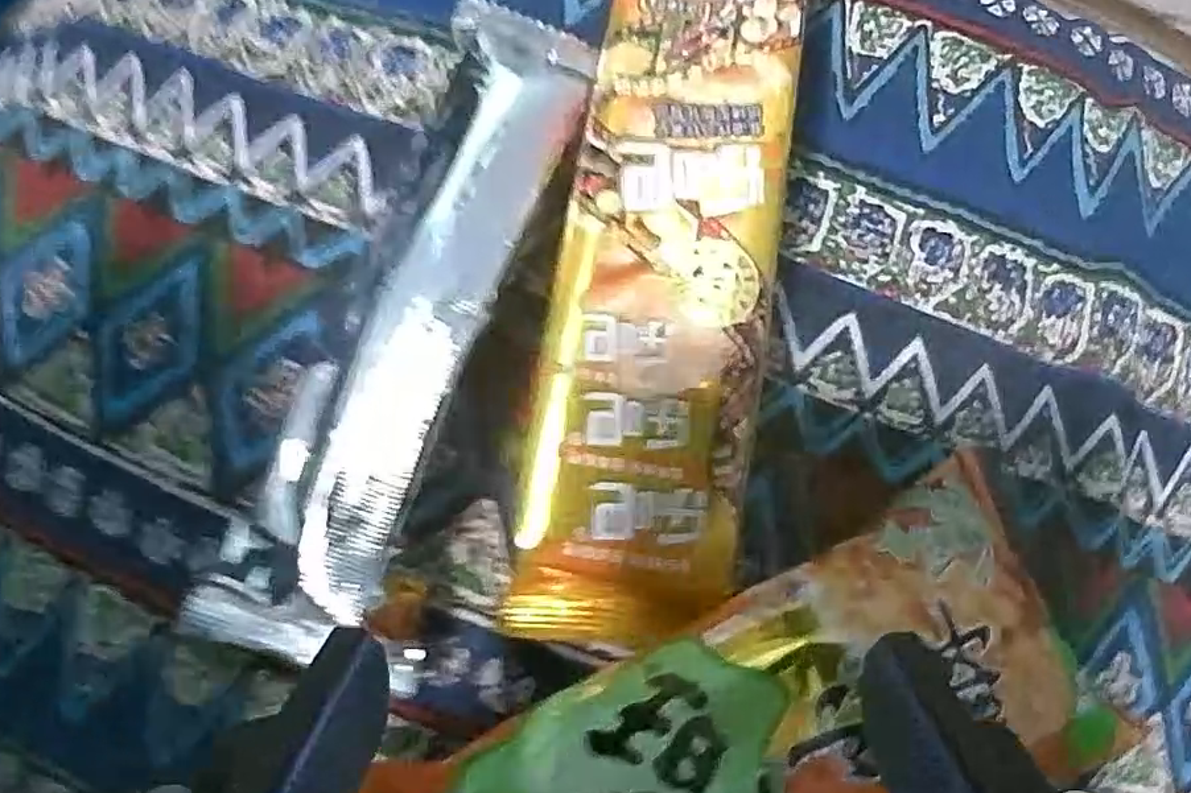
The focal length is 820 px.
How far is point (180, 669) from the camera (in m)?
0.156
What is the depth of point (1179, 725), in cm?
16.8
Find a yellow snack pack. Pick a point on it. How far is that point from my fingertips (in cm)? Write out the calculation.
Where the fingertips would meet: pixel (629, 666), depth ≈ 12.9 cm
Yellow snack pack: pixel (652, 356), depth ≈ 14.9 cm
Ahead = object depth − fingertip depth = 14.9 − 12.9 = 2.0 cm
Right of the fingertips ≈ 0.4 cm
Down from the fingertips ≈ -5.2 cm
Total distance = √(ahead² + right² + down²) = √(2.0² + 0.4² + (-5.2)²) = 5.6 cm
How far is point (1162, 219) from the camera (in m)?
0.181
